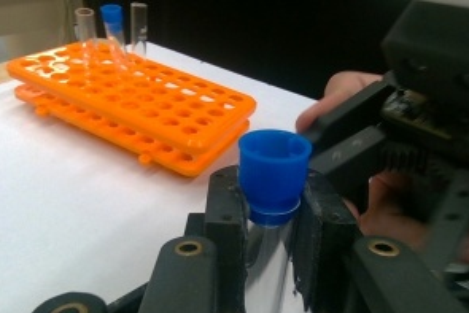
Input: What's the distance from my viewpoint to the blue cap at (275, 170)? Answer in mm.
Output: 87 mm.
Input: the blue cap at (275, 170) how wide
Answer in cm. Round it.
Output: 2 cm.
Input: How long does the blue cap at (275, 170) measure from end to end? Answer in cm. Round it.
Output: 3 cm.
